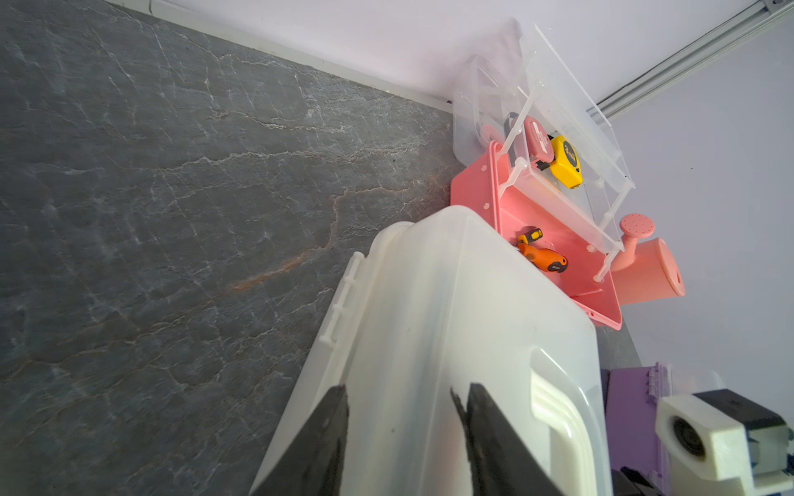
Lining my fingers up with the white toolbox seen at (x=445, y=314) takes a sideways move of 2 cm right.
For the fingertips to be even with the white toolbox, the arm must advance 3 cm.
